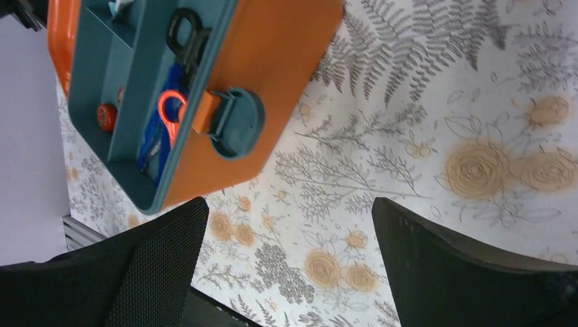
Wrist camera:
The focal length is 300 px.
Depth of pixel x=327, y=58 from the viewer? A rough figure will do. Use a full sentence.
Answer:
The distance from the camera to pixel x=327, y=58 is 266 millimetres.
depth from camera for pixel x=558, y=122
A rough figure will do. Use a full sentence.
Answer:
From the look of it, pixel x=558, y=122 is 188 millimetres from the camera.
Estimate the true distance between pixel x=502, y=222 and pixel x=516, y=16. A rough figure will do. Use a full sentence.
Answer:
The direct distance between pixel x=502, y=222 and pixel x=516, y=16 works out to 141 millimetres.
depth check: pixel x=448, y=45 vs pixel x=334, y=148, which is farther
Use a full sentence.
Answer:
Of pixel x=448, y=45 and pixel x=334, y=148, the one sitting further away is pixel x=334, y=148.
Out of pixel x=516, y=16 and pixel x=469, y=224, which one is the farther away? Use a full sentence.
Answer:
Seen from the camera, of pixel x=516, y=16 and pixel x=469, y=224 the further one is pixel x=469, y=224.
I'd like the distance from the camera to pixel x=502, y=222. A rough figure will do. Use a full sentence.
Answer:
The depth of pixel x=502, y=222 is 213 millimetres.
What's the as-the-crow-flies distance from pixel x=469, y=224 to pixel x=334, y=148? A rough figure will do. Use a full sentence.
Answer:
A string stretched from pixel x=469, y=224 to pixel x=334, y=148 would measure 126 millimetres.
